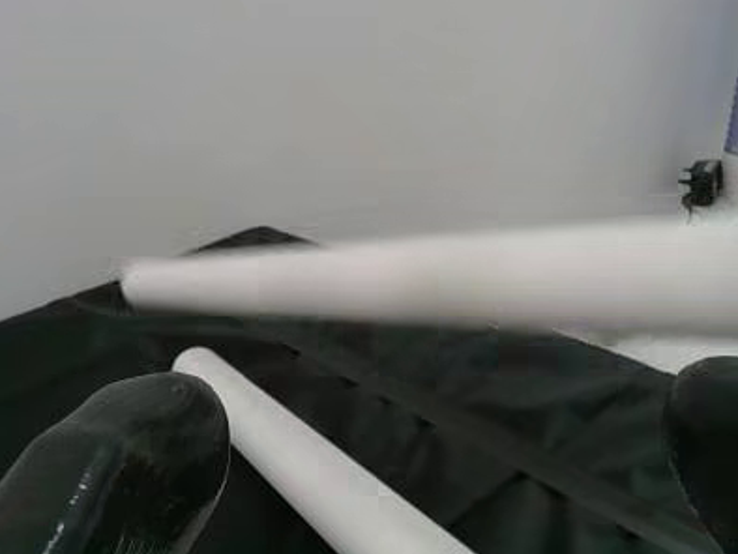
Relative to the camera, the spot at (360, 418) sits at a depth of 35 cm.
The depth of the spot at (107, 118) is 47 cm.
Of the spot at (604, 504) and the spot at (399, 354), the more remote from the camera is the spot at (399, 354).
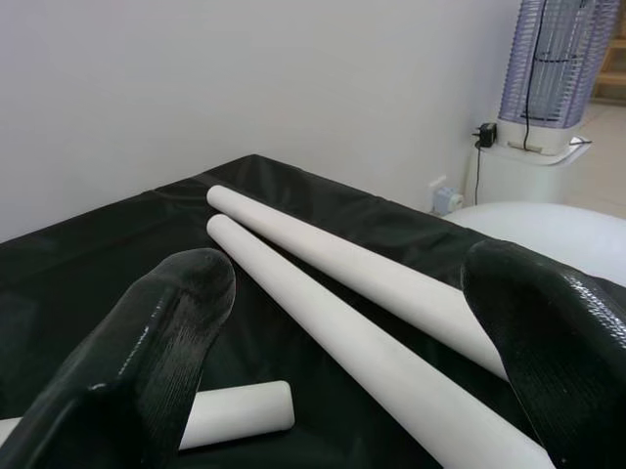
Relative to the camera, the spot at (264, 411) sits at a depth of 20 cm.
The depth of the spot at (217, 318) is 9 cm.
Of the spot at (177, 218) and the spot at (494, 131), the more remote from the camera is the spot at (494, 131).
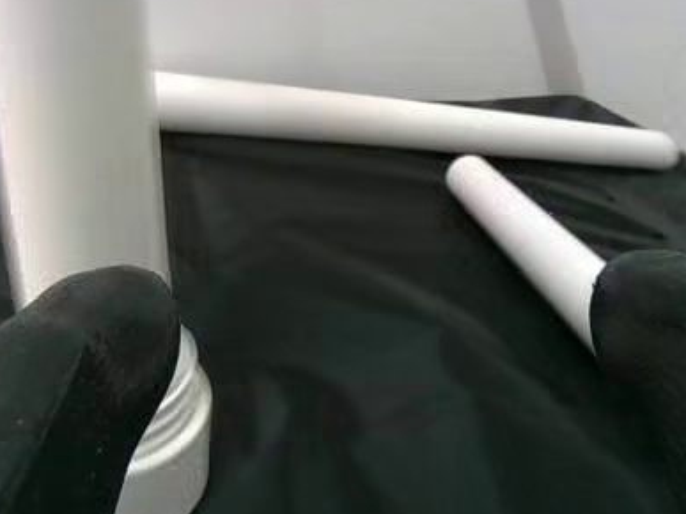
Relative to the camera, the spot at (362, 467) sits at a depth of 26 cm.
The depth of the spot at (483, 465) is 26 cm.
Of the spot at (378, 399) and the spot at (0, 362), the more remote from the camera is the spot at (378, 399).
